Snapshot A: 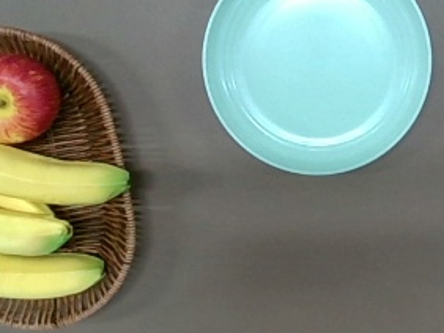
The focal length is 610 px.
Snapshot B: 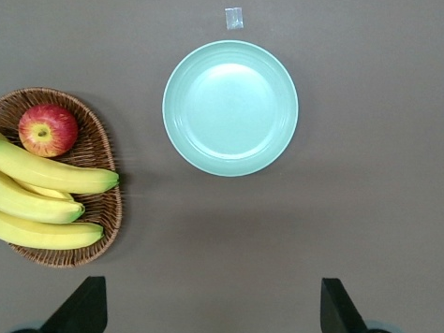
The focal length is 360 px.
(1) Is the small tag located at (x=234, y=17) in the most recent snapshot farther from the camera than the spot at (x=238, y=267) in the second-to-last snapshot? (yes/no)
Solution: No.
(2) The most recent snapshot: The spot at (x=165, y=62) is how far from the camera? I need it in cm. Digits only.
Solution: 54.0
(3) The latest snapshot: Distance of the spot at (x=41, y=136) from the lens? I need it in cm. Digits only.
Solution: 50.4
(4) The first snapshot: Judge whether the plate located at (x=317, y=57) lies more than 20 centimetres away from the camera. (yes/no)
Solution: Yes.
